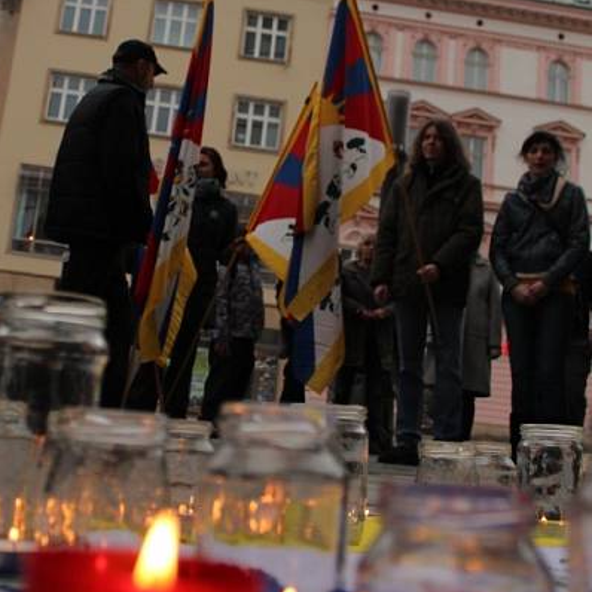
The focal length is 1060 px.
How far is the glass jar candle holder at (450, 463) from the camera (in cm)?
238.1
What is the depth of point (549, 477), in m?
2.529
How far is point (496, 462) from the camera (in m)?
2.312
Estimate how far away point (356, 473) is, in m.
2.135
